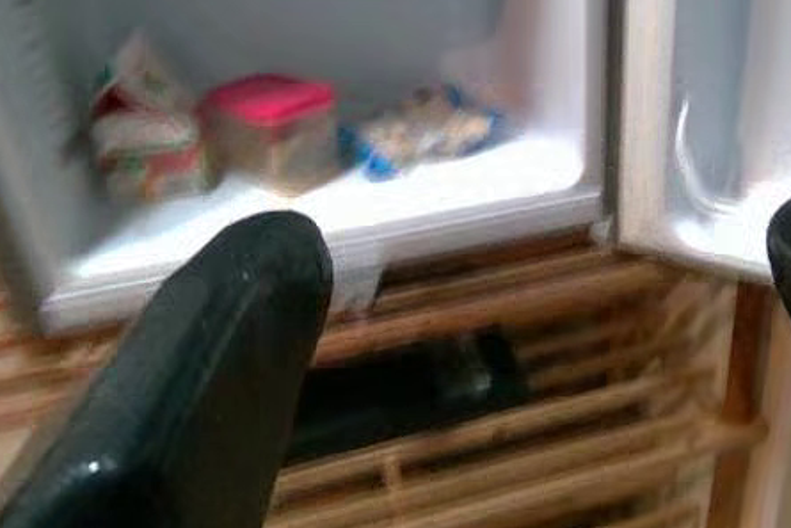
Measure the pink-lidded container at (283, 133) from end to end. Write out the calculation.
Physical size ≈ 9.6 cm
Opposite edges: (208, 138), (334, 130)
Apparent size = √((334 - 208)² + (138 - 130)²) = 126 px
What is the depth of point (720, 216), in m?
0.37
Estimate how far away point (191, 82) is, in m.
0.58
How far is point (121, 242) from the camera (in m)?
0.48
